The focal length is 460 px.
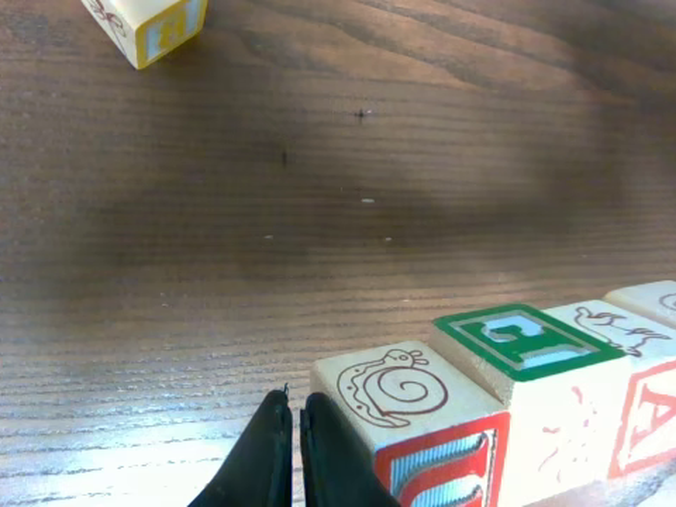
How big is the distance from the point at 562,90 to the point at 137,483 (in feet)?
0.83

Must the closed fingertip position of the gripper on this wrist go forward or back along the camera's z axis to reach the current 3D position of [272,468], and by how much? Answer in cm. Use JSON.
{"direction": "back", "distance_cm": 3.1}

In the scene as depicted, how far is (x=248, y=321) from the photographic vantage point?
0.547ft

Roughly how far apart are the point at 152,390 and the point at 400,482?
0.10 m

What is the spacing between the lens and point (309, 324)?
176 mm

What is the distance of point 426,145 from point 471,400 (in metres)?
0.14

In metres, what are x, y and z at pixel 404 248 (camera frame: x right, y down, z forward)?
(0.027, -0.002, 0.194)

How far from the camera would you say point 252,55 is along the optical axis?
0.17 metres

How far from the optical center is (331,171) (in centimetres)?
18.3

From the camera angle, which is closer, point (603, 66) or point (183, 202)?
point (183, 202)

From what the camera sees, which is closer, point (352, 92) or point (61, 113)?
point (61, 113)

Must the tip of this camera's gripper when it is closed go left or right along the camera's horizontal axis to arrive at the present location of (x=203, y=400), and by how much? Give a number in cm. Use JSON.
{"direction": "left", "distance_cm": 3.9}

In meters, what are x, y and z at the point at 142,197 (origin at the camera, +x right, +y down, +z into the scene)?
(-0.069, -0.020, 0.155)

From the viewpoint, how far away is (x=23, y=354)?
138 mm

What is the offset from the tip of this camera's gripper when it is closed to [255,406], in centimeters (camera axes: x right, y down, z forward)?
(-2.1, 2.2, 7.2)

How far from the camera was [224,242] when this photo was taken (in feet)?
0.54

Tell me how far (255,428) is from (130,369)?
9.5cm

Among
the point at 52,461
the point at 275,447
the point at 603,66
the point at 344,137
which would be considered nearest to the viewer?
the point at 275,447

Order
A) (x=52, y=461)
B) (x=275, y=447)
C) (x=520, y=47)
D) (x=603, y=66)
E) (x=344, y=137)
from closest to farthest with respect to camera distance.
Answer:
(x=275, y=447) → (x=52, y=461) → (x=344, y=137) → (x=520, y=47) → (x=603, y=66)

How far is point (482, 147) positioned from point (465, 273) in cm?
5.8

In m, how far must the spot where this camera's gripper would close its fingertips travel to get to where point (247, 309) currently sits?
0.08

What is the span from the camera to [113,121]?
0.15 m

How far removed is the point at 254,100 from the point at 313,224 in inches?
2.07

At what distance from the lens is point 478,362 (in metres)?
0.10

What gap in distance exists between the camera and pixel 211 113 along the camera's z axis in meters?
0.17

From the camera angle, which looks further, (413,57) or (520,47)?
(520,47)

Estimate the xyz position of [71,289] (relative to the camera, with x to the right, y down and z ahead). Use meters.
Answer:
(-0.089, 0.012, 0.145)
